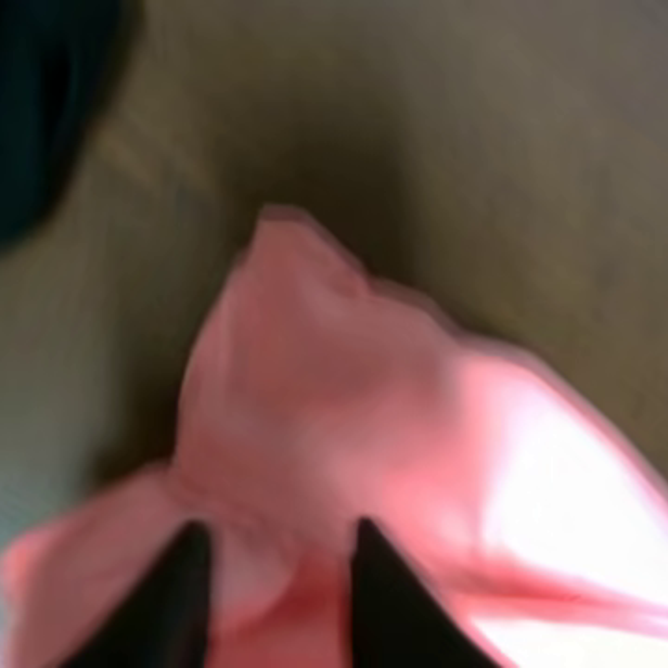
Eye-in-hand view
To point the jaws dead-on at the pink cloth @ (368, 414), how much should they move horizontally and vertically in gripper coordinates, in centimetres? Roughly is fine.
Right: 3 centimetres and down: 3 centimetres.
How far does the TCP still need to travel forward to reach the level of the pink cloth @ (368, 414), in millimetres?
~82 millimetres.
